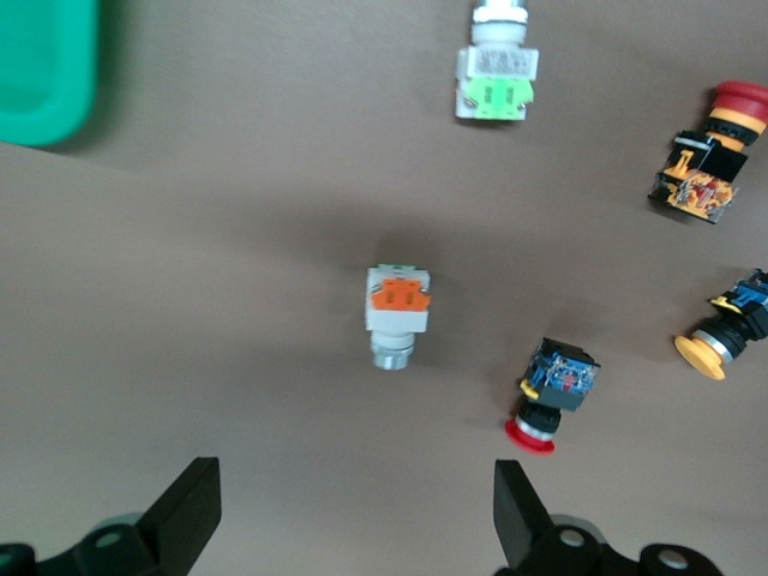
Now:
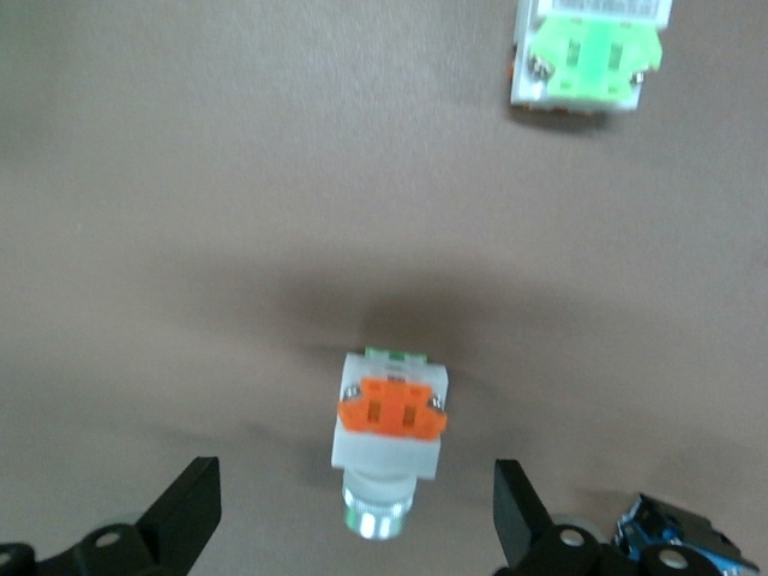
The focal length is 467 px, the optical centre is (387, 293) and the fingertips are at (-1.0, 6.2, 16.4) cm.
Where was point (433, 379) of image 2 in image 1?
[421, 277]
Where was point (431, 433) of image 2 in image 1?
[422, 307]
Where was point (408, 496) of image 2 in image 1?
[410, 344]
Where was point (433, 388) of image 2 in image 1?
[422, 282]
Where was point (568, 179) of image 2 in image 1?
[491, 156]
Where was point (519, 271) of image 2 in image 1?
[466, 212]
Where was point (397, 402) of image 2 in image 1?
[402, 291]
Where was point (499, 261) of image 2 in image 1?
[455, 206]
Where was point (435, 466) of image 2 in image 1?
[425, 325]
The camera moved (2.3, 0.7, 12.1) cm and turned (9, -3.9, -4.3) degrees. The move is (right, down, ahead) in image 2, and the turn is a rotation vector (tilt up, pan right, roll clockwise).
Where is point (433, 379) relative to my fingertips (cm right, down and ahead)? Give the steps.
Match in image 1: (421, 277)
Lens distortion: small, but the shift is too small to rely on once the turn is undone
Depth by eye: about 16.0 cm
Right of the camera = (x - centre x) * depth / focal length = (433 - 387) * 16.0 / 467 = 1.6 cm
Down from the camera = (y - centre y) * depth / focal length = (379 - 293) * 16.0 / 467 = 2.9 cm
From the fingertips = (right, down, depth) - fingertips = (1.6, 2.9, 16.0) - (-1.0, 6.2, 16.4) = (2.6, -3.3, -0.4) cm
Between the fingers? no
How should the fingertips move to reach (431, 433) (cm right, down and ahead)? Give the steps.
Match in image 1: (422, 307)
Lens distortion: too large to triangulate
Depth by eye: about 15.6 cm
Right of the camera = (x - centre x) * depth / focal length = (431 - 387) * 15.6 / 467 = 1.5 cm
Down from the camera = (y - centre y) * depth / focal length = (433 - 293) * 15.6 / 467 = 4.7 cm
From the fingertips = (right, down, depth) - fingertips = (1.5, 4.7, 15.6) - (-1.0, 6.2, 16.4) = (2.5, -1.5, -0.8) cm
Between the fingers? maybe
